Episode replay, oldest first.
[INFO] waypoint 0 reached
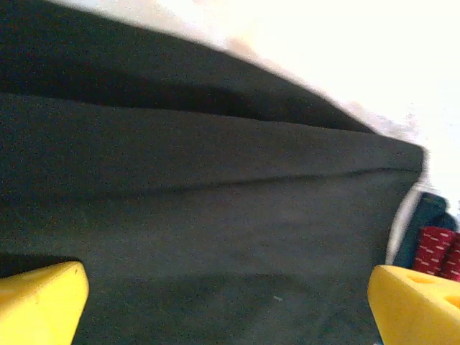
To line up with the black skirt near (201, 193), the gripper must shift left.
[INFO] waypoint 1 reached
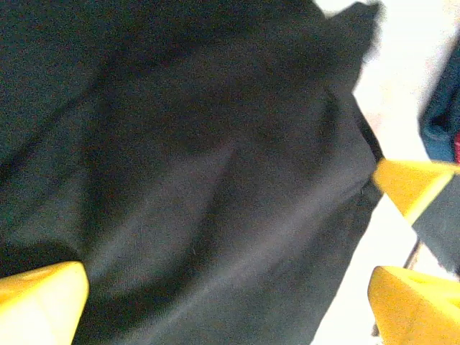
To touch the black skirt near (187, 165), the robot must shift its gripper 1.6 cm to the left, 2.5 cm up and 3.4 cm forward.
